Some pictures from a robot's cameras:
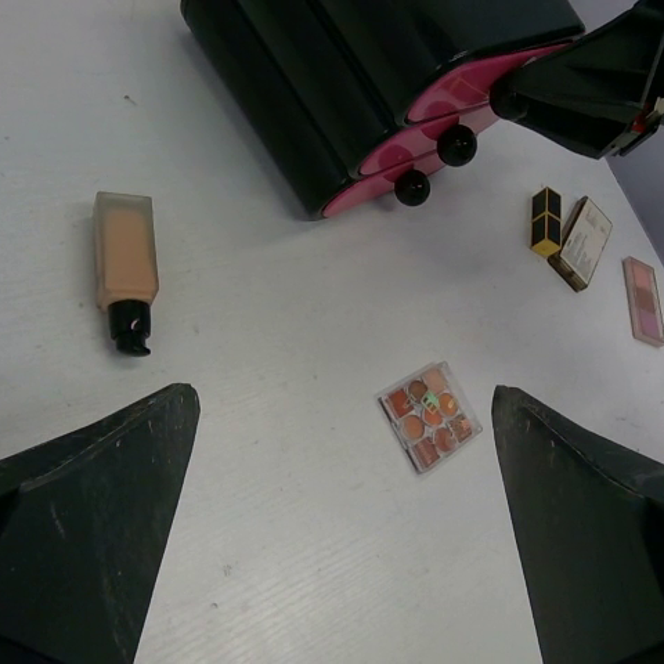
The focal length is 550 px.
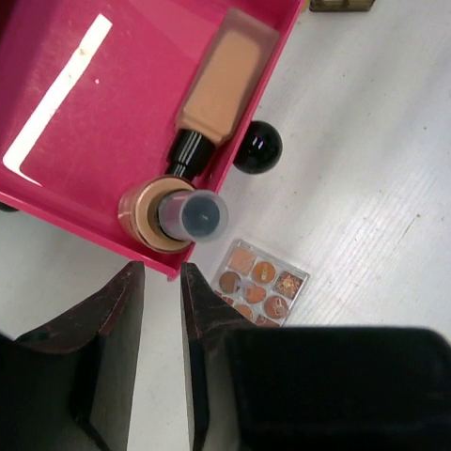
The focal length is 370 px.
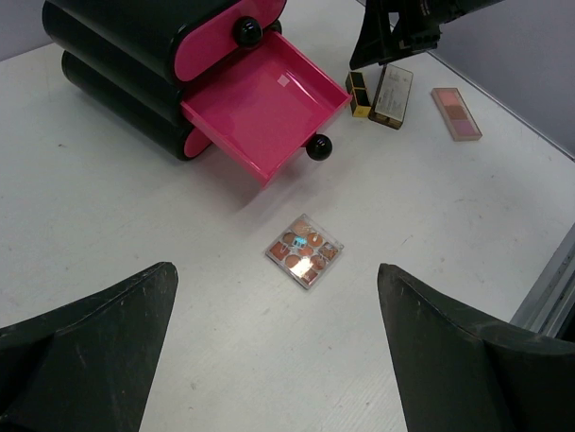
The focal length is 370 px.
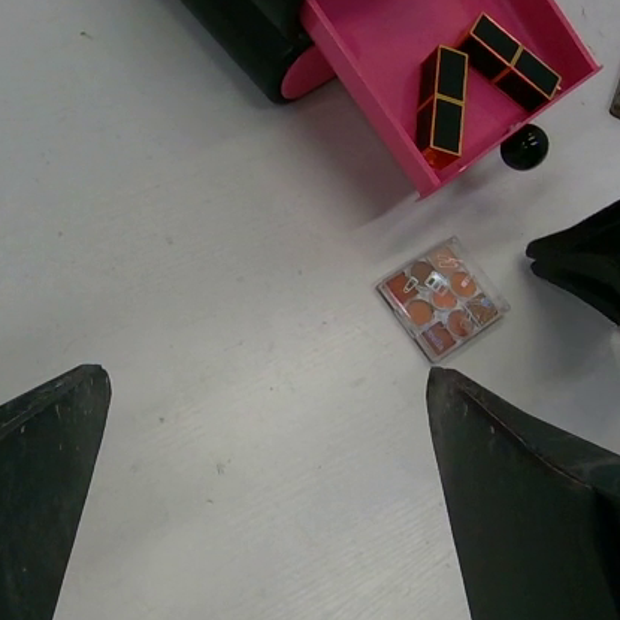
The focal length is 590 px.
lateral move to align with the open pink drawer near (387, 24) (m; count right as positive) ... 0.071
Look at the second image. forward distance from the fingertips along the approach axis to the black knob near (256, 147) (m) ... 0.082
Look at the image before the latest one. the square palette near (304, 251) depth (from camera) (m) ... 0.438
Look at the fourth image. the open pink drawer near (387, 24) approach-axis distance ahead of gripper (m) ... 0.316
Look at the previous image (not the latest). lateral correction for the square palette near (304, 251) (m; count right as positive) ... 0.023
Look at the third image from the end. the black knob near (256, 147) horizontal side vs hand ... right
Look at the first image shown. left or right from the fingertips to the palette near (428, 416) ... right
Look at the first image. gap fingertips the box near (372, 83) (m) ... 0.241
